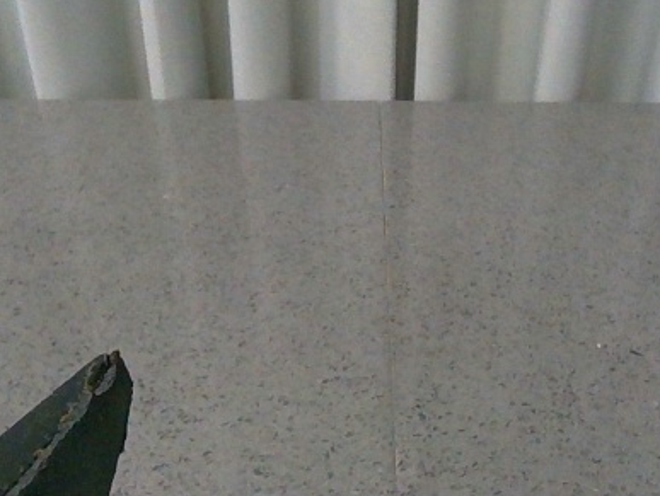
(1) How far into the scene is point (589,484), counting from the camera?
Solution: 28.3 centimetres
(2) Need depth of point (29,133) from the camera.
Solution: 57.6 centimetres
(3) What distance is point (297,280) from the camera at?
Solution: 40.2 centimetres
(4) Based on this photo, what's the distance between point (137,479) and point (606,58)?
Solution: 58.0 centimetres
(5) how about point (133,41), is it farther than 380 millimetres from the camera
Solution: Yes
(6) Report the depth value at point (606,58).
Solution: 65.3 centimetres
